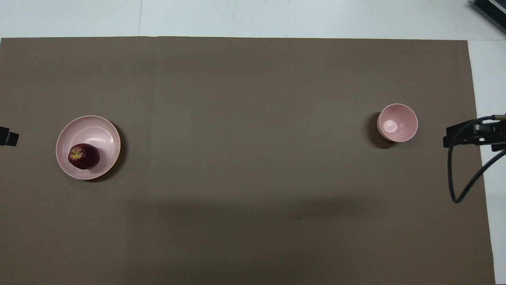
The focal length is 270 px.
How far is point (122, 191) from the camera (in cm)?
84.9
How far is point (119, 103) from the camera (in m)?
0.892
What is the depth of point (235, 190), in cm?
86.1
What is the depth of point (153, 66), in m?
0.913
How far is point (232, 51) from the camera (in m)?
0.928
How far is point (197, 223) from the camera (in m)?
0.847
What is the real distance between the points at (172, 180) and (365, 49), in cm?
77.9
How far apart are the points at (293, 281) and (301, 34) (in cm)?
80.6
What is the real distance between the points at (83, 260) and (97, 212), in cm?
14.4
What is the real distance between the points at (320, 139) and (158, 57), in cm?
61.3
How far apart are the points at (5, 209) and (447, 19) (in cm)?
158.3
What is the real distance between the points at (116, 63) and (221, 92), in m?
0.371
